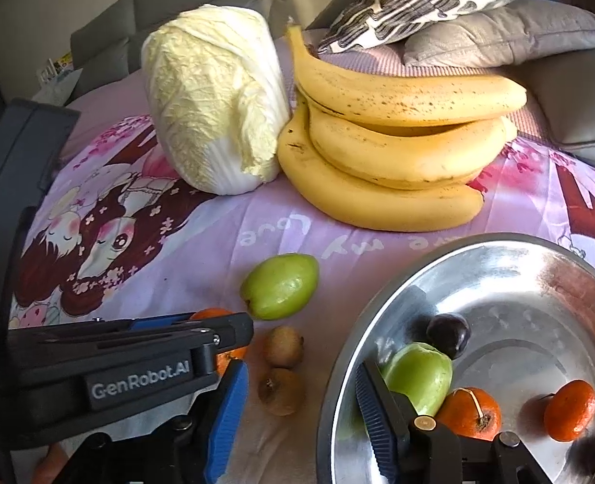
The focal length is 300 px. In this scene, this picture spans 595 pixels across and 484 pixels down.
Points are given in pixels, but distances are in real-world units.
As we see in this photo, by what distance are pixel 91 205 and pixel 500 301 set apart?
428mm

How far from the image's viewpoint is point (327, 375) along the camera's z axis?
15.5cm

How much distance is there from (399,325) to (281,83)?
18.1 cm

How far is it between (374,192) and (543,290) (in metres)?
0.14

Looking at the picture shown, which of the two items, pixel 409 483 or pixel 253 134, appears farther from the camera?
pixel 253 134

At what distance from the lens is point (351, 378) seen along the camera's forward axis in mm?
126

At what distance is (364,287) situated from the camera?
7.32 inches

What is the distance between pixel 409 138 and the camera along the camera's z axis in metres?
0.19

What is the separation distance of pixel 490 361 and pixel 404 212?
0.12m

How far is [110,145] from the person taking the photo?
1.395 ft

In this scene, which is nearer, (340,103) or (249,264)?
(340,103)

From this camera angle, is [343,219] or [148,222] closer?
[343,219]

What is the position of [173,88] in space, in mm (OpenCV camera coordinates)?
(-77, -100, 158)

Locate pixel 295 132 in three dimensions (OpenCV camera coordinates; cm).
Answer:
(-0.2, -8.4, 21.5)

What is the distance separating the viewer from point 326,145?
0.20m

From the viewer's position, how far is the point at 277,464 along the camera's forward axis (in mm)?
125

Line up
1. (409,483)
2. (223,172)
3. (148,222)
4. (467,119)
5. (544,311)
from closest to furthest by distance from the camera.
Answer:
(409,483)
(544,311)
(467,119)
(223,172)
(148,222)

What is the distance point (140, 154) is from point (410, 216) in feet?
1.19

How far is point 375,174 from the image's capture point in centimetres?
18.8

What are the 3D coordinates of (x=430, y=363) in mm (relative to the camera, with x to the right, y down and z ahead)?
(63, 55, 120)

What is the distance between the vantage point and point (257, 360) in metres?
0.17

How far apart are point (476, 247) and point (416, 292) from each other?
0.05 metres

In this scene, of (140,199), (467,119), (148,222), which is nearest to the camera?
(467,119)
